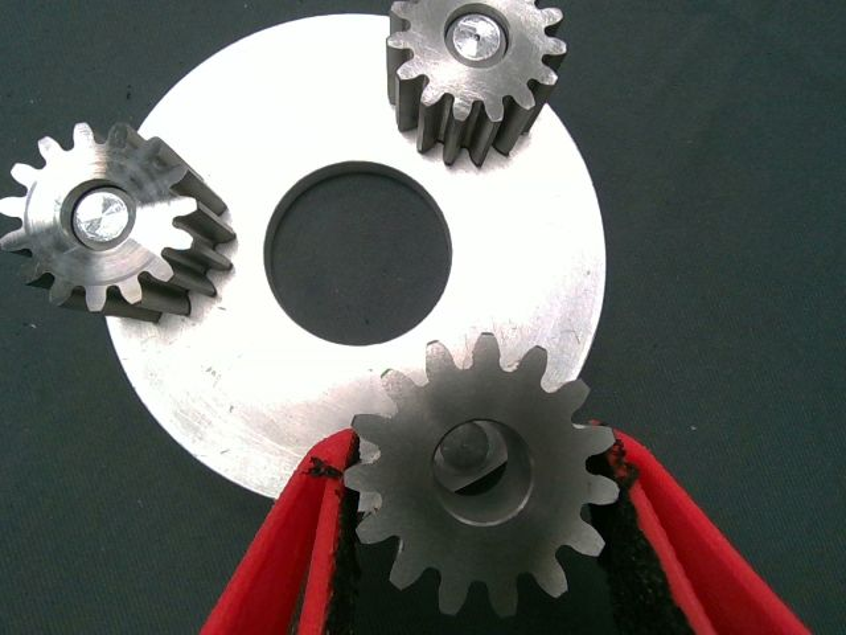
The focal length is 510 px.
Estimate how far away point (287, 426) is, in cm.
13.6
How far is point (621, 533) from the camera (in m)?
0.08
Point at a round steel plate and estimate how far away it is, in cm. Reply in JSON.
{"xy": [288, 102], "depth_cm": 14.3}
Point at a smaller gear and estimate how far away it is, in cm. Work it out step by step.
Pixel: (122, 230)
Endpoints: (103, 312), (131, 129)
Apparent size = sqrt((131 - 103)^2 + (312 - 129)^2) = 185 px
Physical size ≈ 4.2 cm
Depth = focal length * physical size / apparent size = 510 * 4.2 / 185 = 11.6 cm
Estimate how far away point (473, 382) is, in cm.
8.0
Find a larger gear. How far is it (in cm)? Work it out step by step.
Pixel: (489, 536)
Endpoints: (470, 367), (494, 609)
Apparent size = sqrt((494 - 470)^2 + (609 - 367)^2) = 243 px
Physical size ≈ 3.6 cm
Depth = focal length * physical size / apparent size = 510 * 3.6 / 243 = 7.6 cm
